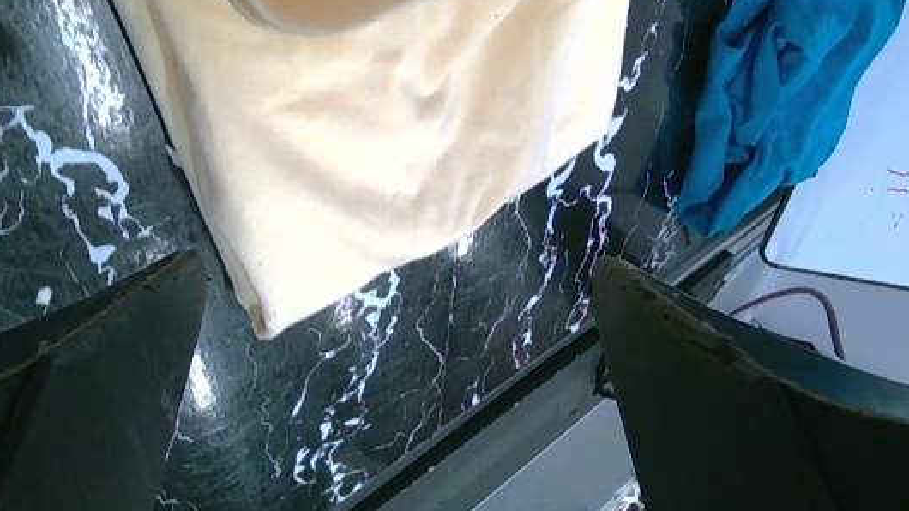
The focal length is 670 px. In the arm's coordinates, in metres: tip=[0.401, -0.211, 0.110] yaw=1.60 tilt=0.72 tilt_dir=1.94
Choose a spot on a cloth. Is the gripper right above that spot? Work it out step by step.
Cloth: at (805, 28)
Going straight down, the gripper lands at: (240, 122)
Error right in the image ~ 0.362 m
Error up in the image ~ -0.065 m (measured parallel to the ground, though from here the point appears above the landing spot)
Image right, in the arm's axes = (cos(yaw), sin(yaw)) = (cos(1.60), sin(1.60)) = (-0.029, 1.000)
Image up, in the arm's axes = (-sin(yaw), cos(yaw)) = (-1.000, -0.029)
Move = error right * image right + error up * image up = 0.362 * (-0.029, 1.000) + (-0.065) * (-1.000, -0.029) = (0.055, 0.364) m
Goal = tip + move = (0.401, -0.211) + (0.055, 0.364) = (0.456, 0.153) m
Length of the move = sqrt(0.055**2 + 0.364**2) = 0.368 m
Lined up (within 0.02 m)? 0.368 >= 0.02, so no
